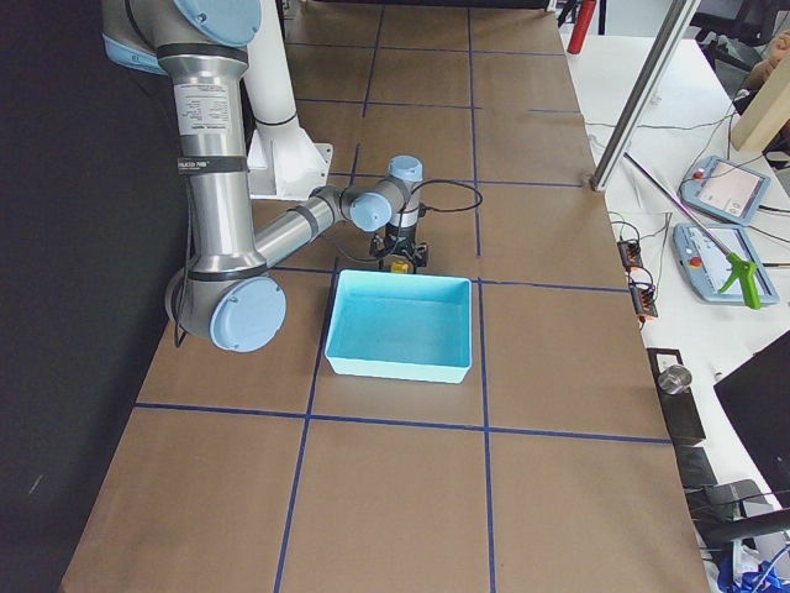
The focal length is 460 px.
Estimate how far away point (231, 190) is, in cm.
63.7
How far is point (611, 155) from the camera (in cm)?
133.1
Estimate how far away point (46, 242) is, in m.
0.841
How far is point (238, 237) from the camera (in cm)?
65.7
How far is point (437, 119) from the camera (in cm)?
165.2
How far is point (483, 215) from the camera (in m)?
1.380
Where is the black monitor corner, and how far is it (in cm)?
(754, 395), 90.1 cm
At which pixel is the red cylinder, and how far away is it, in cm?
(583, 21), 201.3 cm
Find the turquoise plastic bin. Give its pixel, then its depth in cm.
(406, 326), 114.9 cm
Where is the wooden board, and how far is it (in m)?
(770, 113), 1.592 m
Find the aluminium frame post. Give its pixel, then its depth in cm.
(678, 20), 101.7 cm
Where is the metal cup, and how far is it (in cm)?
(675, 378), 109.3 cm
